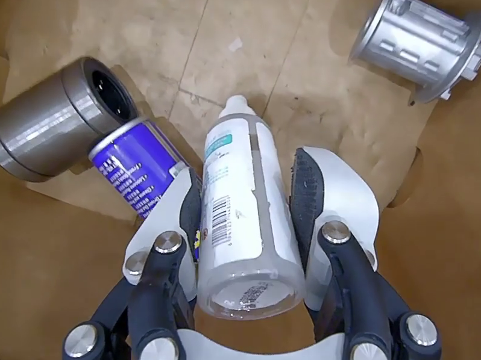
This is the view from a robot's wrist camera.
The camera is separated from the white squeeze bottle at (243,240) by 9 cm.
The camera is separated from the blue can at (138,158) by 16 cm.
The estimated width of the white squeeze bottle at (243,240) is 3 cm.
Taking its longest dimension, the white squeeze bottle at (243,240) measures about 9 cm.
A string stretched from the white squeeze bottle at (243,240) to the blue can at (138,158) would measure 10 cm.
